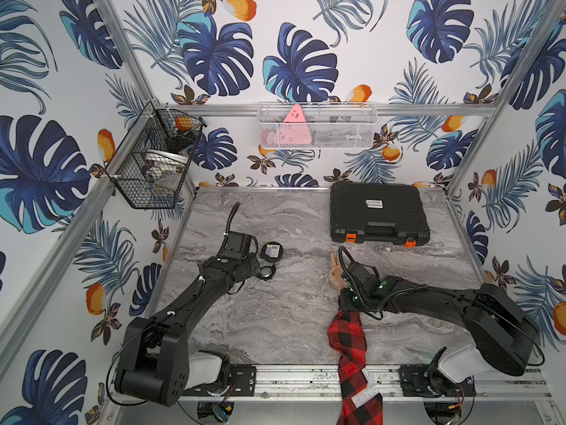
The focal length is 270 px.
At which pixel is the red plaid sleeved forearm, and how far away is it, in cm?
(346, 332), 80.6 cm
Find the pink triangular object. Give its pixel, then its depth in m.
(295, 125), 0.941 m
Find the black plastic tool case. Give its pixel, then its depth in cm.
(387, 213), 106.5 cm
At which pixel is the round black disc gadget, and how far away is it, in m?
(272, 252), 1.013 m
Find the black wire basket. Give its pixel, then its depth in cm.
(148, 170), 85.3 cm
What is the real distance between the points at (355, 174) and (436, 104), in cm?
41.3
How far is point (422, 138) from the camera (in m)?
1.07
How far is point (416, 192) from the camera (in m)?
1.14
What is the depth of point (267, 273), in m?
0.95
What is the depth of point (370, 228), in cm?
103.1
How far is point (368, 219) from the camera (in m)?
1.06
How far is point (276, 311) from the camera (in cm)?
89.1
